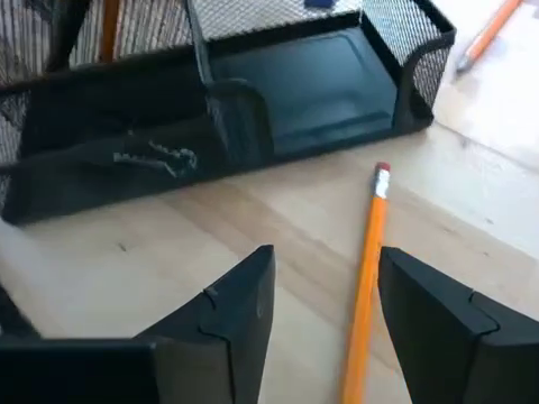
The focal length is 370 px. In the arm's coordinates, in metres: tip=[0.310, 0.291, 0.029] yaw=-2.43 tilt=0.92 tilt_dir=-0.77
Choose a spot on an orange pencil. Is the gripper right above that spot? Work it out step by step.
Orange pencil: pixel (354, 375)
Where the gripper would land: (337, 299)
Gap right in the image ~ 0.004 m
Gap up in the image ~ -0.026 m
Image right, in the arm's axes = (cos(yaw), sin(yaw)) = (cos(-2.43), sin(-2.43)) = (-0.757, -0.653)
Image up, in the arm's axes = (-sin(yaw), cos(yaw)) = (0.653, -0.757)
Move = gap right * image right + gap up * image up = 0.004 * (-0.757, -0.653) + (-0.026) * (0.653, -0.757) = (-0.020, 0.017) m
Target = tip + move = (0.310, 0.291) + (-0.020, 0.017) = (0.290, 0.308) m
Length of the move = sqrt((-0.020)**2 + 0.017**2) = 0.026 m
Lined up (within 0.02 m)? 0.026 >= 0.02, so no
